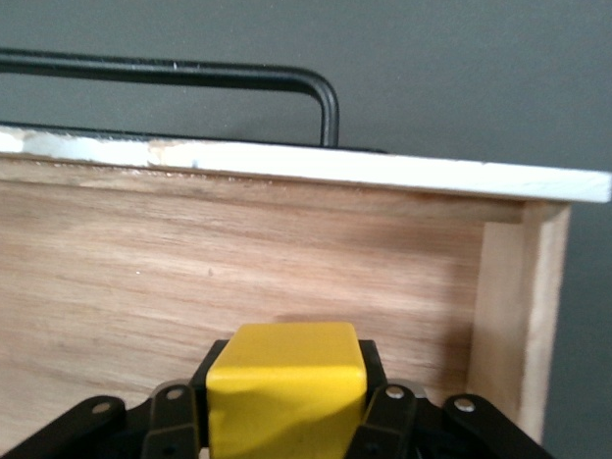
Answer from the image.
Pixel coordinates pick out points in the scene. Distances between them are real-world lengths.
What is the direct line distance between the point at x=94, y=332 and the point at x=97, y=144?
117 mm
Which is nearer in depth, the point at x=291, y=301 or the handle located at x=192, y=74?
the handle located at x=192, y=74
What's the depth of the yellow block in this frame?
124 mm
